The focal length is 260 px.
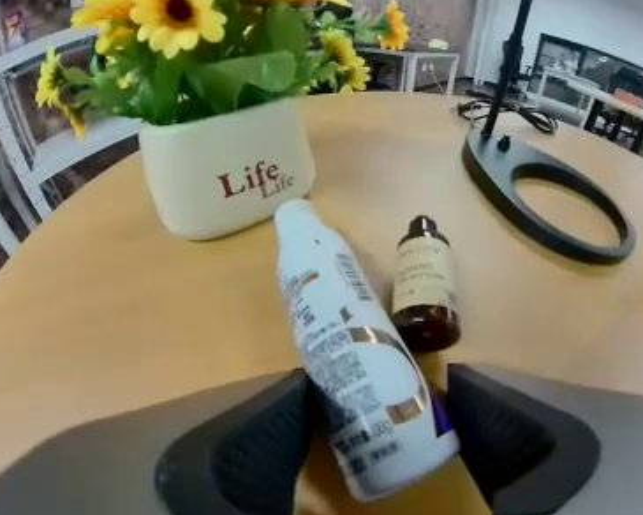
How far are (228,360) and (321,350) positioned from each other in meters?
0.060

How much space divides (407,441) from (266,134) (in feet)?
0.563

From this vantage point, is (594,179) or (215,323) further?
(594,179)

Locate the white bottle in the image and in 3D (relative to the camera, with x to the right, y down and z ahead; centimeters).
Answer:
(346, 343), at (0.8, 3.0, 9.2)

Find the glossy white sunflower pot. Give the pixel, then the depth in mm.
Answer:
(221, 180), 165 mm

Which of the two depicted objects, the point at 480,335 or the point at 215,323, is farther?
the point at 215,323

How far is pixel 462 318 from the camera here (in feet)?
0.429

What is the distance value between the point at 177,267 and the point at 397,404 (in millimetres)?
158

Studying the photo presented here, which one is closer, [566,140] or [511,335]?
[511,335]

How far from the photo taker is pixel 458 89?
12.000 ft

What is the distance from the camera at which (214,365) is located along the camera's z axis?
127 millimetres

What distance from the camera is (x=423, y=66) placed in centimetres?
318.7

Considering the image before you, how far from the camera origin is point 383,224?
0.188 meters

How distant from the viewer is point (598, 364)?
95 mm

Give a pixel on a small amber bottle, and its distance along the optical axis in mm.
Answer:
(425, 286), 114 mm

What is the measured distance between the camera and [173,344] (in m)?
0.136

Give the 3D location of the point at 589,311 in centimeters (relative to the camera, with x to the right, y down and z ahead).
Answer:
(16.7, 4.0, 11.7)

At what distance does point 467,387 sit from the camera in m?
0.076

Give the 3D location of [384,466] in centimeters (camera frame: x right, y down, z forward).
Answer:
(1.7, 6.5, 7.0)

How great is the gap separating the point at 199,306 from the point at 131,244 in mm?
96
